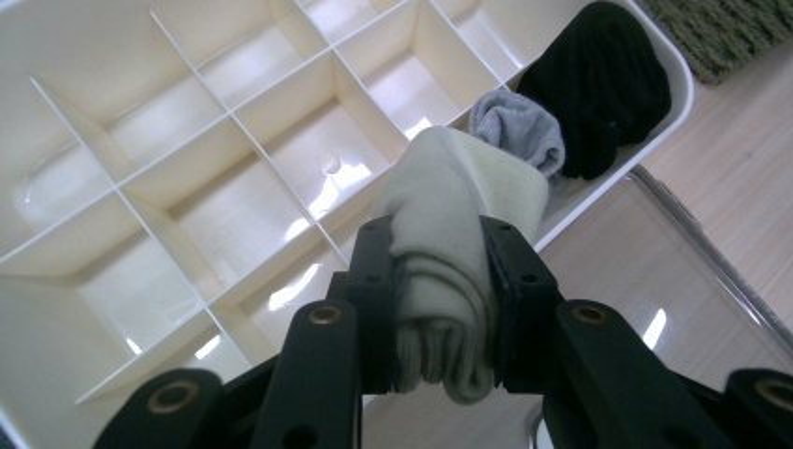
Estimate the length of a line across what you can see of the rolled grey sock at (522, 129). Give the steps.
Physical size ≈ 4.8 cm
Edges: (477, 102), (565, 154)
Apparent size = √((565 - 477)² + (154 - 102)²) = 102 px
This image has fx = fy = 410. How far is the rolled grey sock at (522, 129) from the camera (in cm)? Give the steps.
Depth = focal length × physical size / apparent size = 410 × 4.8 / 102 = 19.3 cm
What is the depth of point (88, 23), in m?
0.171
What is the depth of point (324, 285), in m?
0.218
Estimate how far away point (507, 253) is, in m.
0.087
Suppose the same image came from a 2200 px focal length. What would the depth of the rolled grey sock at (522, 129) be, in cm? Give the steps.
Depth = focal length × physical size / apparent size = 2200 × 4.8 / 102 = 103.5 cm
